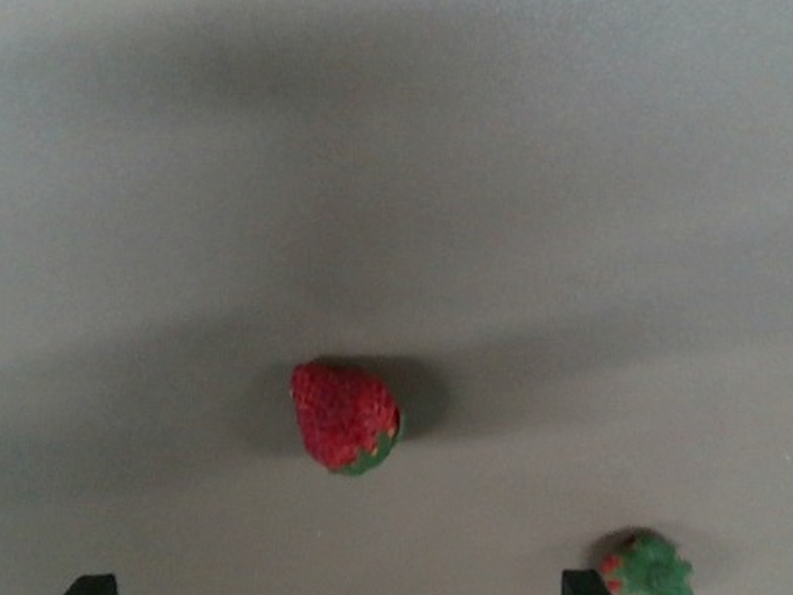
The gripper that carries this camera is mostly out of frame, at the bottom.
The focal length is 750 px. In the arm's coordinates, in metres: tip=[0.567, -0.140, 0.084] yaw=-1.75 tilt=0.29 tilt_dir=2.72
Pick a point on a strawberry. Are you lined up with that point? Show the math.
Strawberry: pixel (346, 409)
Spot straight below the gripper: (372, 403)
Error right in the picture ≈ -0.008 m
Error up in the picture ≈ -0.001 m
Picture right, in the arm's axes = (cos(yaw), sin(yaw)) = (cos(-1.75), sin(-1.75)) = (-0.178, -0.984)
Picture up, in the arm's axes = (-sin(yaw), cos(yaw)) = (0.984, -0.178)
Move = error right * picture right + error up * picture up = -0.008 * (-0.178, -0.984) + (-0.001) * (0.984, -0.178) = (0.000, 0.008) m
New position = tip + move = (0.567, -0.140) + (0.000, 0.008) = (0.567, -0.132) m
Length of the move = sqrt(0.000^2 + 0.008^2) = 0.008 m
Lined up (within 0.02 m)? 0.008 < 0.02, so yes
